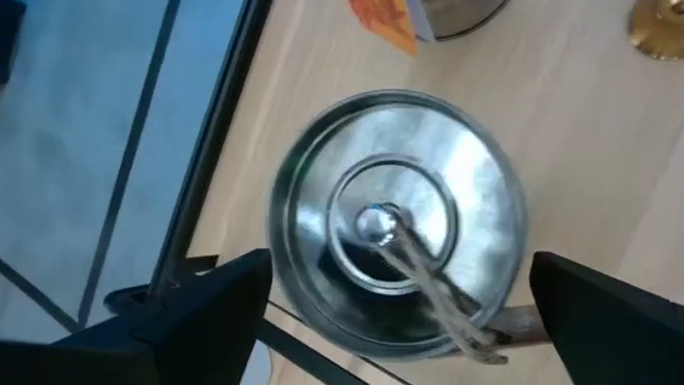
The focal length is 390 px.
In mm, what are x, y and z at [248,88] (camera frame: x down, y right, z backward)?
(-109, -97, -419)

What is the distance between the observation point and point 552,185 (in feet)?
0.549

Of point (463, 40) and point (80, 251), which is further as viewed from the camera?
point (80, 251)

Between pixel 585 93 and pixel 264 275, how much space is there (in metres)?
0.152

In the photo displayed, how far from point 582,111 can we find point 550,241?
0.190 ft

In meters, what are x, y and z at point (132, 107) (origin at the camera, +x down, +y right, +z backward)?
(-0.350, -0.857, -1.652)

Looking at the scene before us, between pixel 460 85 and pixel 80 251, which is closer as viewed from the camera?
pixel 460 85

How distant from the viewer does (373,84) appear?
0.207 meters

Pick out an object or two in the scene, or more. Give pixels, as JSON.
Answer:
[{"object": "silvery cup", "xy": [395, 239]}]

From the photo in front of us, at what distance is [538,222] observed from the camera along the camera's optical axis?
0.170m

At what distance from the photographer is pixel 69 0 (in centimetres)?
186.4

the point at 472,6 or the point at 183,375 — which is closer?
the point at 183,375

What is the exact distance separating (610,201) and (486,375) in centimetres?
9.7

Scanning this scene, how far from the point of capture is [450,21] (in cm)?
17.1

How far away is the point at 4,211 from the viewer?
2.039 m

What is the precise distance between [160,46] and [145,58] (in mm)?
97

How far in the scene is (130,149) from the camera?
1648 millimetres

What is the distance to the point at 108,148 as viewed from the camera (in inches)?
67.24
